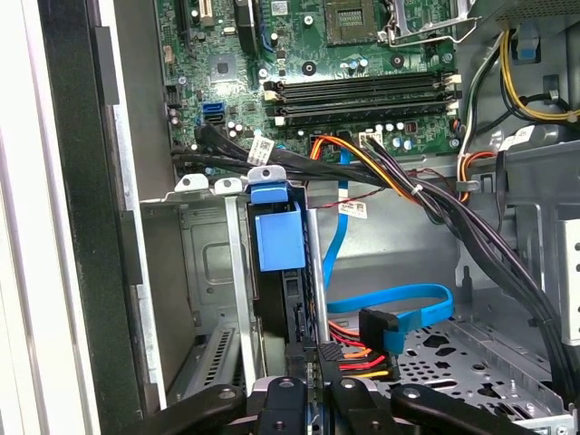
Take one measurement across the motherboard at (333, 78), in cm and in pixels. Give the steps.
True size ≈ 23.7 cm
Endpoints: (164, 78), (455, 78)
Apparent size = 455 - 164 = 291 px
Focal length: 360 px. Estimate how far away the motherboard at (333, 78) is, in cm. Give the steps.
Depth = focal length · true size / apparent size = 360 · 23.7 / 291 = 29.3 cm
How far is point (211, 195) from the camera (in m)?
0.17
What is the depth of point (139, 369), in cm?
15.3
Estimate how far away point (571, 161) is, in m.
0.20
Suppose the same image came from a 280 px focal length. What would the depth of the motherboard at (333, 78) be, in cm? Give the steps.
Depth = focal length · true size / apparent size = 280 · 23.7 / 291 = 22.8 cm
